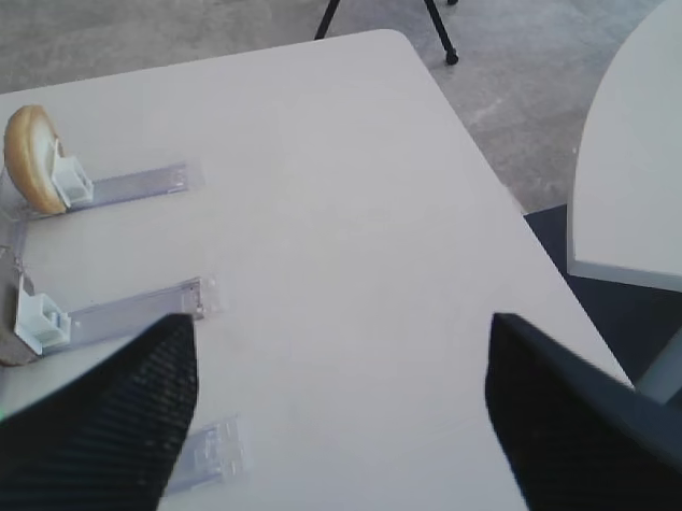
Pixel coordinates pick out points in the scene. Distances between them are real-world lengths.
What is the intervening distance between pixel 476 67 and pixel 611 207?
151.7cm

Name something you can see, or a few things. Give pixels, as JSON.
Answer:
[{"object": "clear plastic holder", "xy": [119, 314]}]

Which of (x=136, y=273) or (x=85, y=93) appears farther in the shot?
(x=85, y=93)

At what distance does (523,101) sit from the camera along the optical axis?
177.9 cm

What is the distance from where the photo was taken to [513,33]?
6.704 feet

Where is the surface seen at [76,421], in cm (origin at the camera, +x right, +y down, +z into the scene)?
(-3.7, 2.3, 7.5)

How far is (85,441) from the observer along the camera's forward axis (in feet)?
0.242

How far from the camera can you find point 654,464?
63 millimetres

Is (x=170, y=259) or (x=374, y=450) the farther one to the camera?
(x=170, y=259)

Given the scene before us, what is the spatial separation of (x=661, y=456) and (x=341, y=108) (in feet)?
1.798

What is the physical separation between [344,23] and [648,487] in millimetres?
2251

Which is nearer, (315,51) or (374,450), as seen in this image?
(374,450)

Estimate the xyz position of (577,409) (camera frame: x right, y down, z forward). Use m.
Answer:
(0.036, 0.023, 0.081)

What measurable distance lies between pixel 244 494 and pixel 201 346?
112mm

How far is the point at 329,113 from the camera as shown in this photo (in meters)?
0.572

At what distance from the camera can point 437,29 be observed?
189.0 centimetres

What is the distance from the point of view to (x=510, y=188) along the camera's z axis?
153.2 cm

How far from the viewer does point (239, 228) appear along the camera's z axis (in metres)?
0.474
